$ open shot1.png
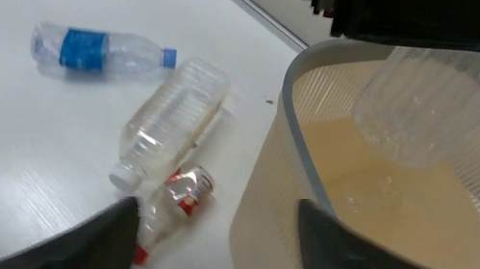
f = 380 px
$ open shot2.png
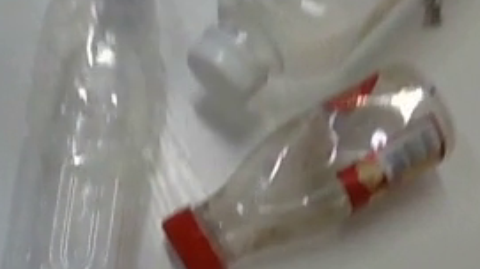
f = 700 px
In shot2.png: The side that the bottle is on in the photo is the right.
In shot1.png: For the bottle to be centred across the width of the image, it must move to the right.
